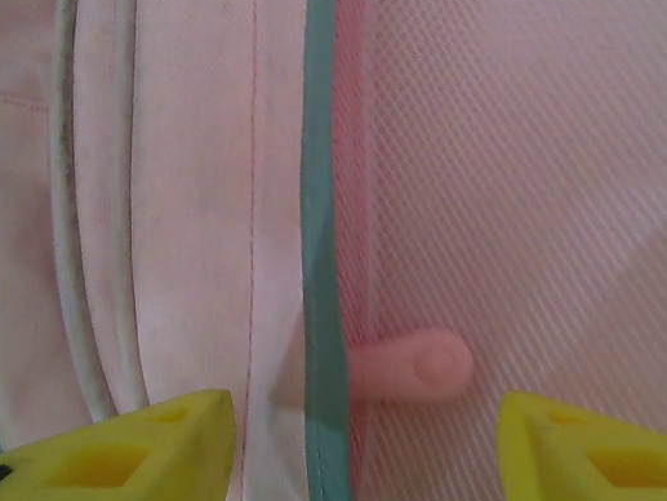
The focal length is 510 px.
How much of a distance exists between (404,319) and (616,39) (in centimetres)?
6.8

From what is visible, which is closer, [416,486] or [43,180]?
[416,486]

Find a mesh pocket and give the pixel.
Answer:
[567,177]

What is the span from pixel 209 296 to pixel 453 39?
0.08 meters

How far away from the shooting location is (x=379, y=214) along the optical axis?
0.337 feet

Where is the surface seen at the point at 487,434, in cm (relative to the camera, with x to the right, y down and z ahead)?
(3.1, 3.7, 10.2)

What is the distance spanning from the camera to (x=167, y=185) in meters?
0.13

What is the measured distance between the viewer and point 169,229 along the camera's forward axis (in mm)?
128

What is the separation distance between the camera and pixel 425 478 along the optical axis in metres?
0.11

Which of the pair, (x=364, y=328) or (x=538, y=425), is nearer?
(x=538, y=425)

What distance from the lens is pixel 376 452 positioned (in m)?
0.11

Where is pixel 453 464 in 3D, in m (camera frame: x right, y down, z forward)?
(0.025, 0.044, 0.105)

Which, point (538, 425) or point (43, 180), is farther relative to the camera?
point (43, 180)

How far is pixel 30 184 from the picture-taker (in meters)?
0.15

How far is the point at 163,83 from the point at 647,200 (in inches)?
4.43

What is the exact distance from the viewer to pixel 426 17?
0.10m

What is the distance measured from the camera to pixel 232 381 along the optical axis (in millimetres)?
122

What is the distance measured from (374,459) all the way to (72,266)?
9.8 cm
